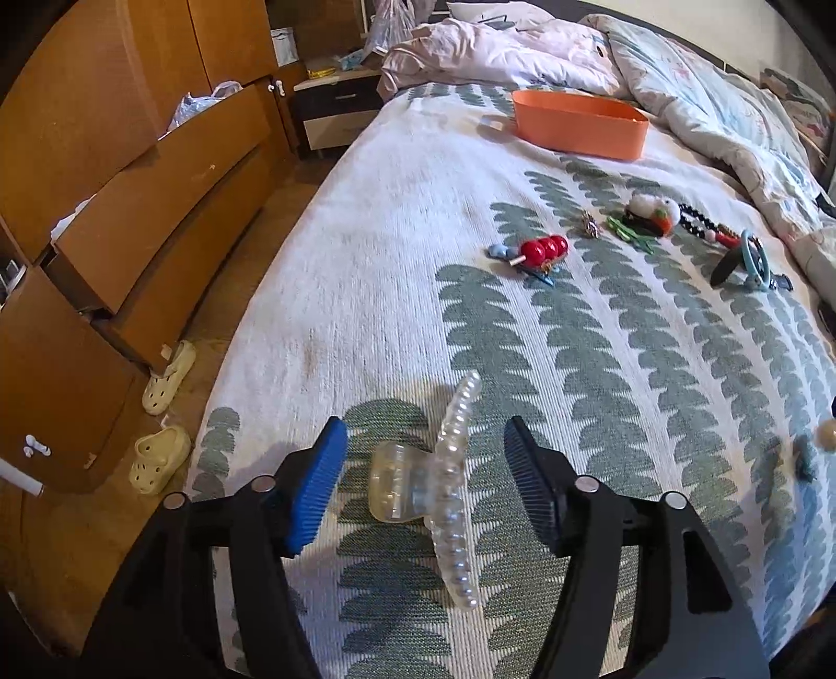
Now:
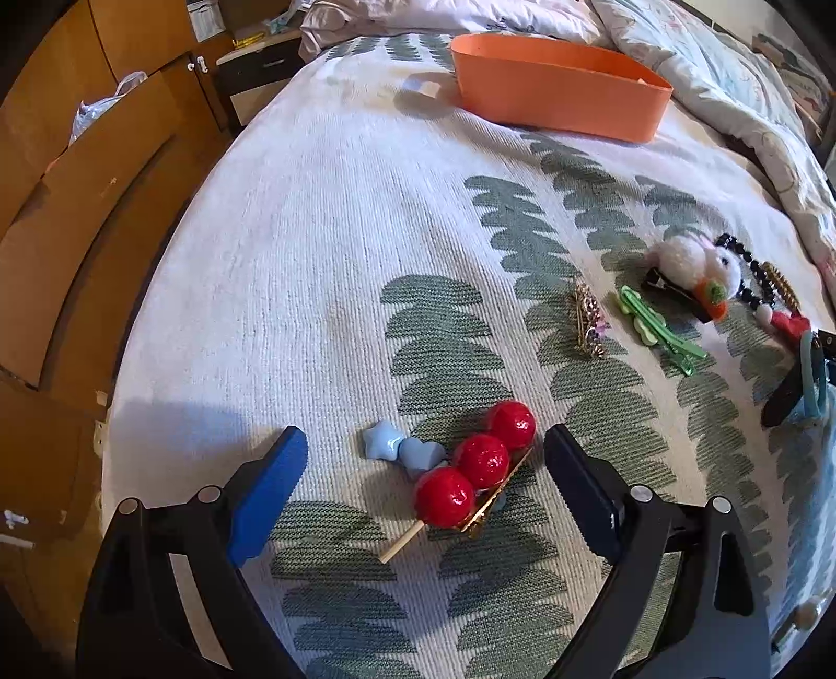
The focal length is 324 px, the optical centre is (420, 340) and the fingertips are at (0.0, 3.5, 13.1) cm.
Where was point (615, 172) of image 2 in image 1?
[608, 171]
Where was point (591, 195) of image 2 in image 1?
[593, 183]
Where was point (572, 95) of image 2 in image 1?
[586, 130]
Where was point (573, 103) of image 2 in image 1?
[587, 136]
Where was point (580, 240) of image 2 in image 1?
[587, 203]
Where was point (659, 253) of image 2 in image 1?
[629, 204]
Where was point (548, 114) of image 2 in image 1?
[573, 143]
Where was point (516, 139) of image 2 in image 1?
[552, 155]
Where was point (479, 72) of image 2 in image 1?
[531, 116]
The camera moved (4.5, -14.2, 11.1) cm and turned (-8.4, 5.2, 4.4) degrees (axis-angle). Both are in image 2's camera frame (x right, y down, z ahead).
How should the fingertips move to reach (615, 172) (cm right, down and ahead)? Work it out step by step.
Same point in image 1: (608, 171)
Lens distortion: too large to triangulate
Estimated depth: about 16.7 cm
Right of the camera: about 13.1 cm
Down from the camera: about -11.3 cm
Offset = (right, down, depth) - fingertips = (13.1, -11.3, 16.7) - (0.0, 3.5, 13.1) = (13.1, -14.8, 3.6) cm
If I closed now, would that point be between the fingertips? no
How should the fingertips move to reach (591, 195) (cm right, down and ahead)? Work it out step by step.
Same point in image 1: (593, 183)
Lens distortion: too large to triangulate
Estimated depth: about 17.7 cm
Right of the camera: about 11.3 cm
Down from the camera: about -9.6 cm
Offset = (right, down, depth) - fingertips = (11.3, -9.6, 17.7) - (0.0, 3.5, 13.1) = (11.3, -13.1, 4.6) cm
If I closed now, would that point be between the fingertips? no
